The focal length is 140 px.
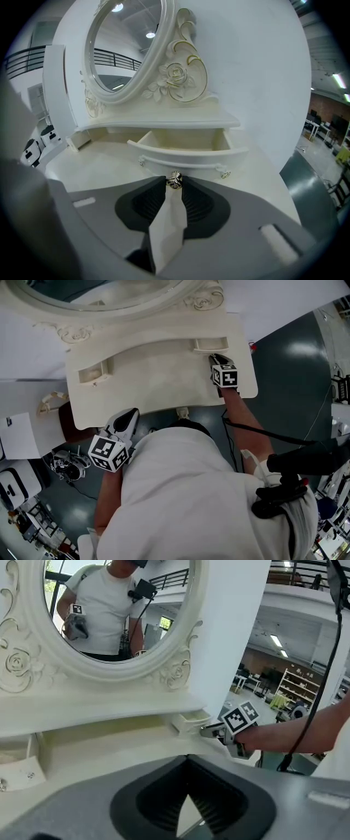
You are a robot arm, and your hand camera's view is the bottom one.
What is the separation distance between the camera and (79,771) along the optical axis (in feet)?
0.85

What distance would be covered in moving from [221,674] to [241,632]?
31.0 cm

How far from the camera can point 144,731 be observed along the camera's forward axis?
0.46 metres

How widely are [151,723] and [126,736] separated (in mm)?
117

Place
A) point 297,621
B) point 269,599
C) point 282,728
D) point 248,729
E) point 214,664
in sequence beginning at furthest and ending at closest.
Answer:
point 297,621 → point 269,599 → point 214,664 → point 248,729 → point 282,728

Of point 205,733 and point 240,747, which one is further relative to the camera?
point 205,733

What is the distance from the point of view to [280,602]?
74.33 inches

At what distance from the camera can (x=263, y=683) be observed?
14.977 ft

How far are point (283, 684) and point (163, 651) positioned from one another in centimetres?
551.4

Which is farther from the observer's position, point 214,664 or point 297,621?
point 297,621

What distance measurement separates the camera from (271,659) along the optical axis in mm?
4262

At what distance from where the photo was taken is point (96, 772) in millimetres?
273

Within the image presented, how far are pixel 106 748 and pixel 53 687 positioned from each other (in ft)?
0.72

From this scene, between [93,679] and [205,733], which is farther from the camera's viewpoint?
[205,733]

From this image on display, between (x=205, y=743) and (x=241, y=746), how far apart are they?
15.1 centimetres

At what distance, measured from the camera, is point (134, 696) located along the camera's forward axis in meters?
0.47

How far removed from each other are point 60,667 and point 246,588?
38.05 inches

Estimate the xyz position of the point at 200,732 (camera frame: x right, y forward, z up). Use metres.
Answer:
(0.094, 0.488, -0.118)

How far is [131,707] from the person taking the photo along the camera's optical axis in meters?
0.41

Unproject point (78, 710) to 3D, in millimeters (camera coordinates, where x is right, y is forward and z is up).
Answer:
(-245, 310, -29)

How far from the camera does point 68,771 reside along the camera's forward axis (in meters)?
0.24

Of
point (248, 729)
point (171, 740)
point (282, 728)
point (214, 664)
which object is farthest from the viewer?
point (214, 664)

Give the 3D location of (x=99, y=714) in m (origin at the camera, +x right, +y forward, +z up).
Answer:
(-0.194, 0.328, -0.037)
